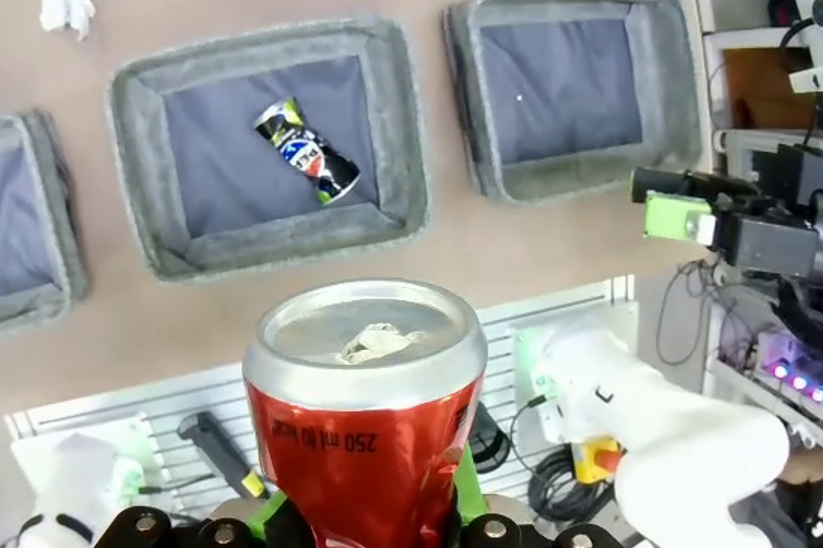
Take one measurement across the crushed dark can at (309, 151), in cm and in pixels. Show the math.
Actual size ~ 11.1 cm
Opposite edges: (269, 106), (345, 192)
Apparent size = sqrt((345 - 269)**2 + (192 - 106)**2) = 115 px
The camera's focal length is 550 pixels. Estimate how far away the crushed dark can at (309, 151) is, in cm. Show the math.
Depth = focal length * actual size / apparent size = 550 * 11.1 / 115 = 53.1 cm
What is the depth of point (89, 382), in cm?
60.0
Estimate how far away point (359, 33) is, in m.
0.500
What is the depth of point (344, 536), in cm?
11.3
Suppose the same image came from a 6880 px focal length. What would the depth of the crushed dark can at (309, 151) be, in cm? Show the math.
Depth = focal length * actual size / apparent size = 6880 * 11.1 / 115 = 664.1 cm
